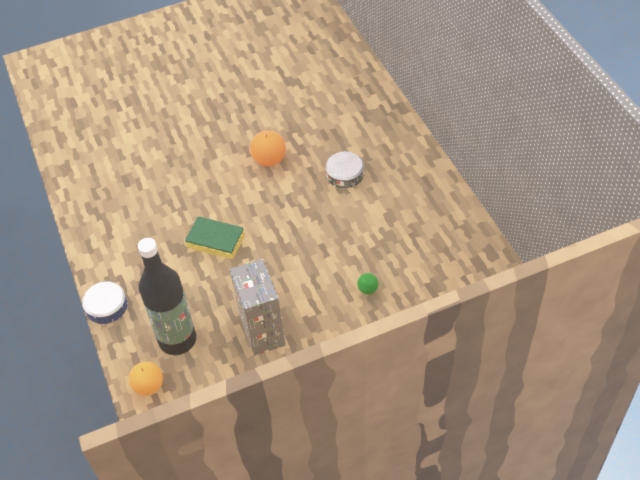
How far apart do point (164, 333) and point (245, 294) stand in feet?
0.60

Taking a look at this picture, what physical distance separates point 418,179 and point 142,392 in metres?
0.76

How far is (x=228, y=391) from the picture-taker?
3.635ft

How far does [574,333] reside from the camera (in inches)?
54.11

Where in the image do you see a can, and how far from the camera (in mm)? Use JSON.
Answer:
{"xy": [105, 302], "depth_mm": 1838}

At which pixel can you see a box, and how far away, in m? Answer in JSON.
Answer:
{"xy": [258, 306], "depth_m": 1.665}

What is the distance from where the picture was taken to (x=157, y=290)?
163.8 cm

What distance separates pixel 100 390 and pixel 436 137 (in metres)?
1.32

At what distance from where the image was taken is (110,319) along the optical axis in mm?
1835

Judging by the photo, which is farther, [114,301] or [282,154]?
[282,154]

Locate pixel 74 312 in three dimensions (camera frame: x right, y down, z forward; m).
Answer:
(-0.780, 0.230, 2.948)

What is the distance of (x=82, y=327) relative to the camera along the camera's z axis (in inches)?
114.60

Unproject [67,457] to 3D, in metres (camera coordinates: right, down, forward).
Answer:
(-0.718, 0.619, 2.640)

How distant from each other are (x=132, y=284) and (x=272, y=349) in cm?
33.7

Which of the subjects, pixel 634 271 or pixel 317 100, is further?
pixel 317 100

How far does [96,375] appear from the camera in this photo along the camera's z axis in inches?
110.28

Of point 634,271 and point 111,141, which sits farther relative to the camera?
point 111,141

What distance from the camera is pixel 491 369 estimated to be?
1351 millimetres

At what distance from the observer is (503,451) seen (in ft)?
5.31
